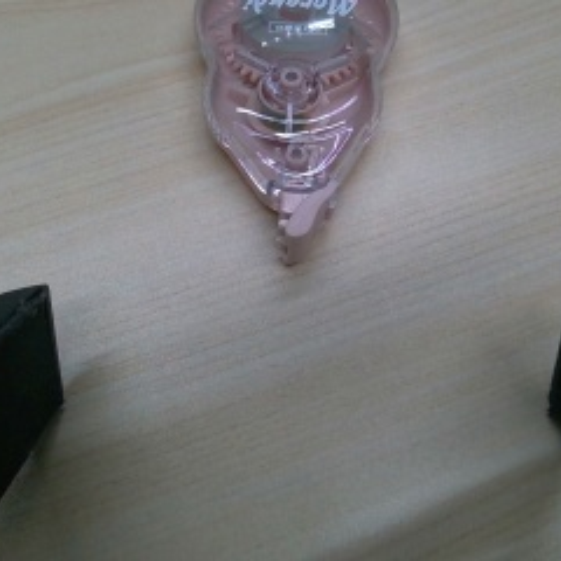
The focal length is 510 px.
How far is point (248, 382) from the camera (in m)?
0.099
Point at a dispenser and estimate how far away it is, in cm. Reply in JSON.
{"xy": [295, 106], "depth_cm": 11.7}
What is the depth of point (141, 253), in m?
0.112
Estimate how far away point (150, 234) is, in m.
0.114
